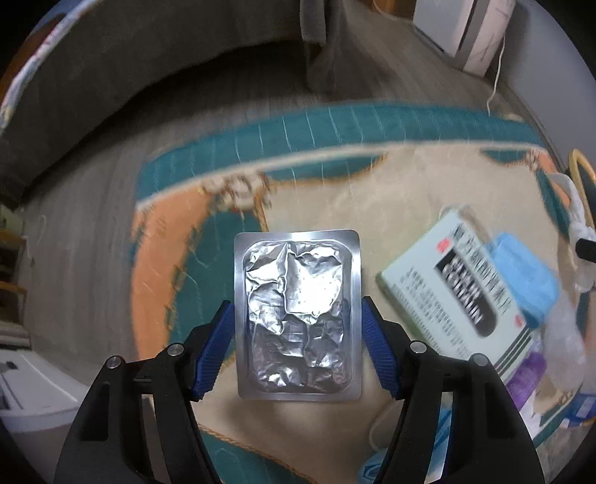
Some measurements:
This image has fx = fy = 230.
The photo places point (222,116) at a depth of 0.475 metres.
From the lens, point (351,392) is about 0.092 metres away.
The distance from point (231,102) to point (428,259) is 0.587 metres.
From the viewpoint of this photo, point (231,102) is 0.489 metres away.
Point (336,171) appears at a camera distance of 0.143 metres.
The camera is separated from point (428,259) by 0.114 metres.
Seen from the camera, point (329,400) lies at a depth of 0.092 metres.
